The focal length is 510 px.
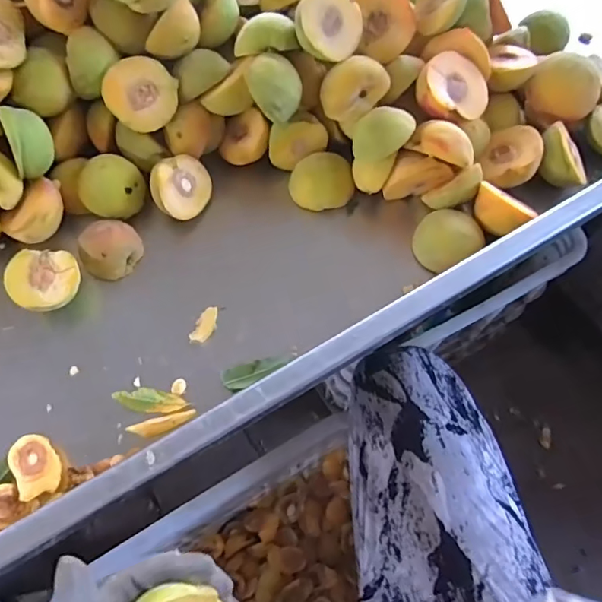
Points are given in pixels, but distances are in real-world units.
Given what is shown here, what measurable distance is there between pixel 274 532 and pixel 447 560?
9.68 inches

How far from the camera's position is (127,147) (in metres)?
0.478

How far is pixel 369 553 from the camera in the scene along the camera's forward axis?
1.460 feet

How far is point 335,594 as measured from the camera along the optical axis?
571mm

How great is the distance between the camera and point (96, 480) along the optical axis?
0.339 metres

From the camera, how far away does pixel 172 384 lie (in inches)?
16.57

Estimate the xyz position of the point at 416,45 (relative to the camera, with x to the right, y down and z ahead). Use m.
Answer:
(0.107, -0.236, 0.476)

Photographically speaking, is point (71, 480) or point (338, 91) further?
point (338, 91)

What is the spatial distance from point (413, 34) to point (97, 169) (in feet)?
1.008

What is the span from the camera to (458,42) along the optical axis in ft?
1.531

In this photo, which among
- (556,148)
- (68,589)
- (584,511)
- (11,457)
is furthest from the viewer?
(584,511)

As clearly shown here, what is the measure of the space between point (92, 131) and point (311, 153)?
0.207 metres

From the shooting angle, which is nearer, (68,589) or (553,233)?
(68,589)

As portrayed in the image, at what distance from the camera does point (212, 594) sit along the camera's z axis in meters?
0.289

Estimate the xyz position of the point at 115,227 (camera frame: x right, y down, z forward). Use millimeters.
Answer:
(-164, -65, 456)

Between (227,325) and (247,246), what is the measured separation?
84mm

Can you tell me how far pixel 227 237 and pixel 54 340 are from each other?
0.581ft

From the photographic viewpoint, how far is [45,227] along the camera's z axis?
1.488ft

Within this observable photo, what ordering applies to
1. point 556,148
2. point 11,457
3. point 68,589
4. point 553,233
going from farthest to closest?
point 556,148, point 553,233, point 11,457, point 68,589

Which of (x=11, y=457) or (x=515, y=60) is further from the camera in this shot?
(x=515, y=60)

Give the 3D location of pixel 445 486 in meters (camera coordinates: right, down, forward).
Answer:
(0.118, 0.152, 0.419)

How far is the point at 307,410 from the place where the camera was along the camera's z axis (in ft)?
2.612

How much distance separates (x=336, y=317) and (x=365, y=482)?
154mm
